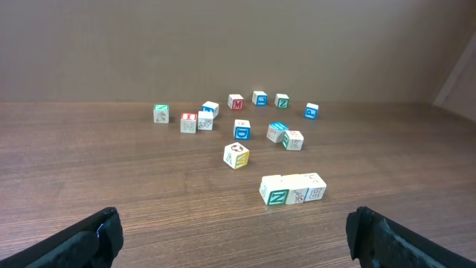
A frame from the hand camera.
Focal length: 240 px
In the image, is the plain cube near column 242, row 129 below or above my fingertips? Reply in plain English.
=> In the image, the plain cube near column 242, row 129 is above the fingertips.
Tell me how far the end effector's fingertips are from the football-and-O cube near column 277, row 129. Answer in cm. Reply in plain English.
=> Distance from the fingertips to the football-and-O cube near column 277, row 129: 40.3 cm.
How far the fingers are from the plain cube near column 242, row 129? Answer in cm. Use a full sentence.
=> Measured at the fingertips, my distance to the plain cube near column 242, row 129 is 38.9 cm.
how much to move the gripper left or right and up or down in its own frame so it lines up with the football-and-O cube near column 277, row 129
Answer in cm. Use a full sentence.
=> The sideways and vertical offset from the gripper's axis to the football-and-O cube near column 277, row 129 is 7.7 cm right and 13.2 cm down.
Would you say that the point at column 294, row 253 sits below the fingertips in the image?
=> Yes.
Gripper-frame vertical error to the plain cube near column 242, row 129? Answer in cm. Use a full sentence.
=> The up/down offset of the plain cube near column 242, row 129 from the tool axis, in the gripper's own frame, is 13.0 cm down.
